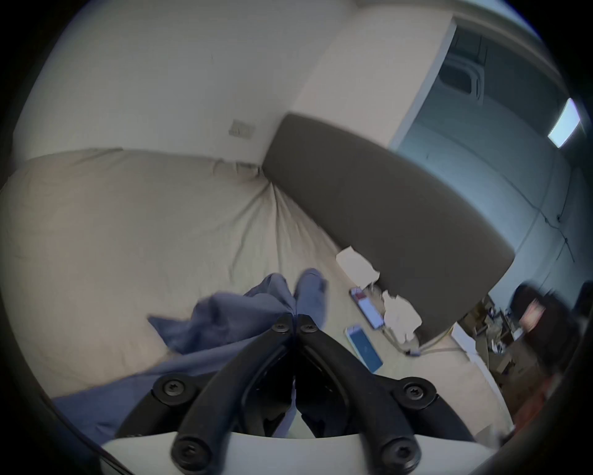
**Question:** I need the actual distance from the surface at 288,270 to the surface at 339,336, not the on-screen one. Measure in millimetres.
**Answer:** The direct distance between the surface at 288,270 and the surface at 339,336 works out to 246 millimeters.

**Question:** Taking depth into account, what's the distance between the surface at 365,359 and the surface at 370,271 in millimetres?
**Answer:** A string stretched from the surface at 365,359 to the surface at 370,271 would measure 354 millimeters.

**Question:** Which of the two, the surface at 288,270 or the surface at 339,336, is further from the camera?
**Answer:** Of the surface at 288,270 and the surface at 339,336, the one farther from the camera is the surface at 288,270.

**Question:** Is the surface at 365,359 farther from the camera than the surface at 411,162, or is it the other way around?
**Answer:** Of the surface at 365,359 and the surface at 411,162, the more remote from the camera is the surface at 411,162.

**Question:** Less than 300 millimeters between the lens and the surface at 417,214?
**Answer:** No.

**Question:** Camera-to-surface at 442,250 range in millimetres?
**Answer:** The camera's distance to the surface at 442,250 comes out to 460 millimeters.

